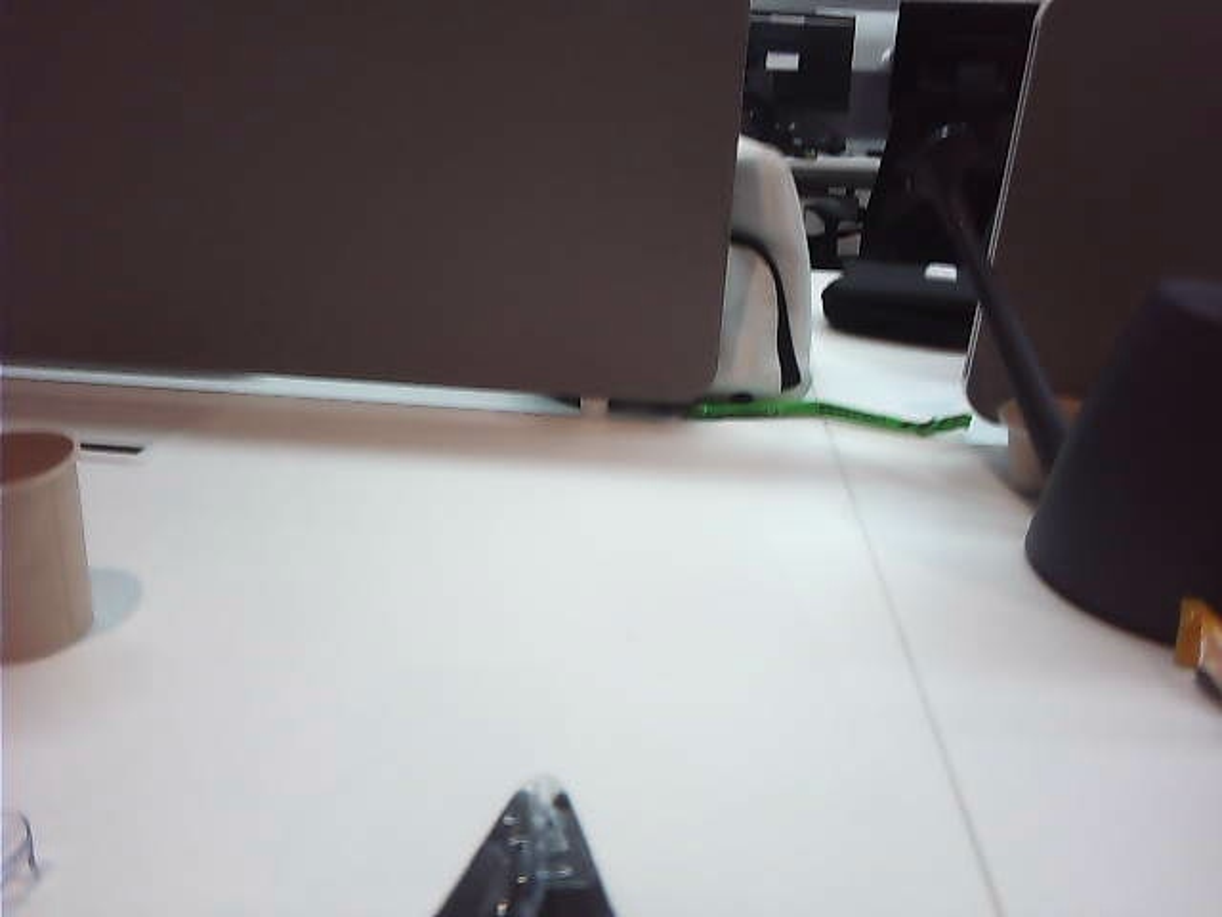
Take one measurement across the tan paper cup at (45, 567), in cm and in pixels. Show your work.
Real size ≈ 10.8 cm
Edge pixels: (45, 432), (45, 654)
Size in the image = 654 - 432 = 222 px
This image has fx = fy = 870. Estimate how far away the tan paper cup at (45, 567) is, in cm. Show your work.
Depth = focal length * real size / size in the image = 870 * 10.8 / 222 = 42.3 cm
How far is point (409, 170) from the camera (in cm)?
65.3
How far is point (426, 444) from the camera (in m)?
0.672
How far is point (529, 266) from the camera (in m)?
0.676
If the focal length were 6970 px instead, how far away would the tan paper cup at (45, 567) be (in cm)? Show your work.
Depth = focal length * real size / size in the image = 6970 * 10.8 / 222 = 339.1 cm
